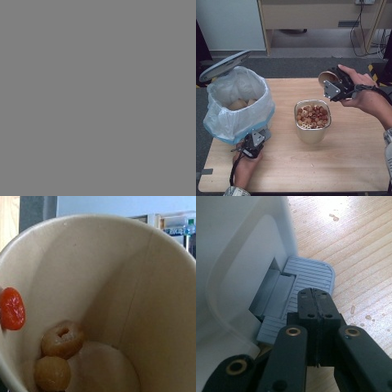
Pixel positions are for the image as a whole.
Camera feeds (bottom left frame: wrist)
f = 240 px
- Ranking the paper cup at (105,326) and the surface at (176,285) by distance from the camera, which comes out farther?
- The paper cup at (105,326).
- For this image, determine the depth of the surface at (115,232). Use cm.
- 10.2 centimetres.
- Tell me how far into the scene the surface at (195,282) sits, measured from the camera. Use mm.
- 86 millimetres.
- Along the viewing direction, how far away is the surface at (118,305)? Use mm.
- 133 millimetres.
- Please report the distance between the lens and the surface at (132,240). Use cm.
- 10.2 centimetres.
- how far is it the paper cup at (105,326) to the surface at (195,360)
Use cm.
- 7.1 centimetres.
